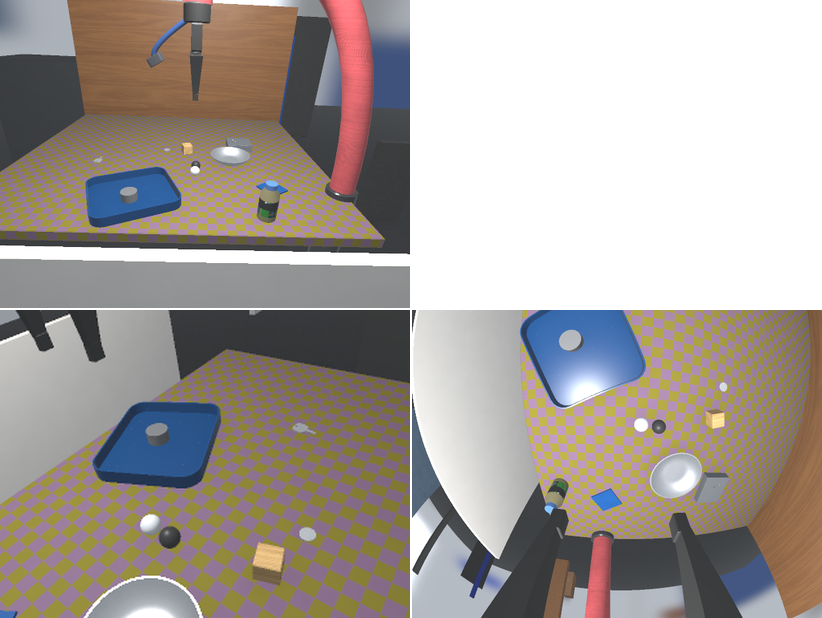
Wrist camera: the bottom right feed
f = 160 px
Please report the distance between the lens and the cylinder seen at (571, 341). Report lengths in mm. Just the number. 237
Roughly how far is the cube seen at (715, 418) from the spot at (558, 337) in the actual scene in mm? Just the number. 392
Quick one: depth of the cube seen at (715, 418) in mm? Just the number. 308
